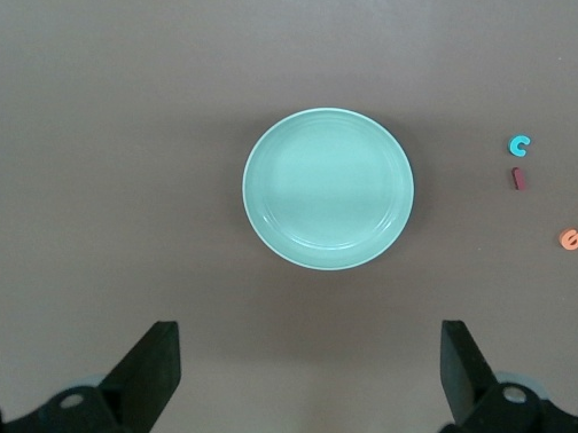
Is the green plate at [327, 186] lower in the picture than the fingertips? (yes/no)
no

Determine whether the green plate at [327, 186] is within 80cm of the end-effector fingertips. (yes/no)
yes

